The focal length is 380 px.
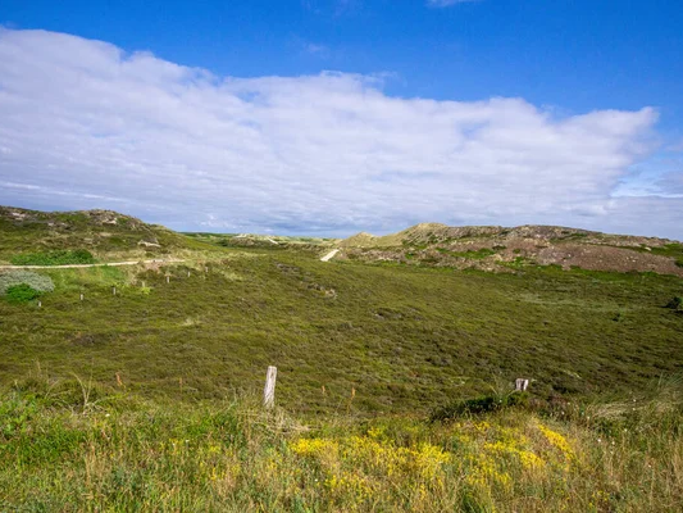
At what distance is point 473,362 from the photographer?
22478mm

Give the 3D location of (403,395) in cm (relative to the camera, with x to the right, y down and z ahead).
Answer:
(277, 629, 1707)

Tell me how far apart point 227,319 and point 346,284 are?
55.3ft

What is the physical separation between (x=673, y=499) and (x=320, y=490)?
3815mm

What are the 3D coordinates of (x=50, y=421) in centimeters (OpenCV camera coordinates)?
(-460, 261, 590)

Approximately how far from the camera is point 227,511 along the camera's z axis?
3.68 m

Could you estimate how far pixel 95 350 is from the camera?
18.7 metres

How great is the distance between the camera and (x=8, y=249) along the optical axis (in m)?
33.0

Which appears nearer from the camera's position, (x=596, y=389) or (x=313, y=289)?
(x=596, y=389)

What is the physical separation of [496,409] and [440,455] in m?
3.05

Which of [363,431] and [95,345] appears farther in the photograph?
[95,345]

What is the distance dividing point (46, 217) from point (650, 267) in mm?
84516

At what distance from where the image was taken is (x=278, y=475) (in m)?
4.63

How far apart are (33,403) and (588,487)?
8439mm

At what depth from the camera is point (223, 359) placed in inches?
761

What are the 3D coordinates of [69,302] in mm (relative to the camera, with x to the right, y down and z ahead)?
(-18378, 3097, 25247)

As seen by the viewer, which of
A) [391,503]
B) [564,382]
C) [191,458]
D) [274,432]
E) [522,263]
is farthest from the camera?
[522,263]

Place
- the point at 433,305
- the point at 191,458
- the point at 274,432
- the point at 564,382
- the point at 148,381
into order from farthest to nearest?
the point at 433,305 → the point at 564,382 → the point at 148,381 → the point at 274,432 → the point at 191,458

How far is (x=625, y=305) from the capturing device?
124 feet

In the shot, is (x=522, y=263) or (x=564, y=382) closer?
(x=564, y=382)

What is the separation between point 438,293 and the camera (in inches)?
1627

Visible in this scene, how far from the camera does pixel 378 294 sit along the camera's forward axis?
39.1 metres

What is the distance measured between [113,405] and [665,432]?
1004 centimetres
